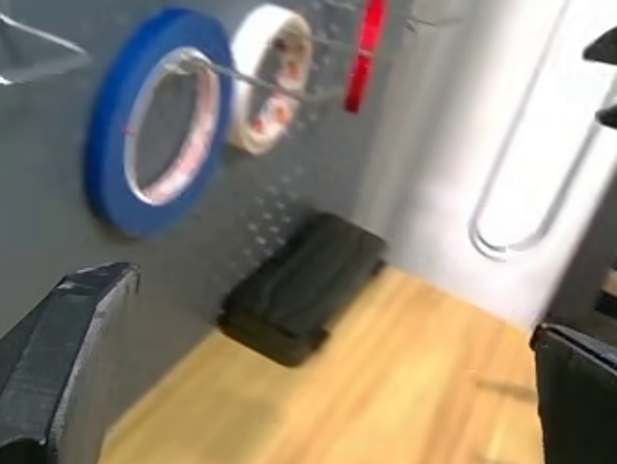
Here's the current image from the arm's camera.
Pixel (x=544, y=52) appears at a camera distance of 902 mm.
The distance from the camera to pixel (x=313, y=233) is 710 mm.
Of pixel (x=438, y=115) and pixel (x=229, y=28), the camera is closer to pixel (x=229, y=28).
The distance of pixel (x=229, y=28) from pixel (x=580, y=365) is about 347 mm.
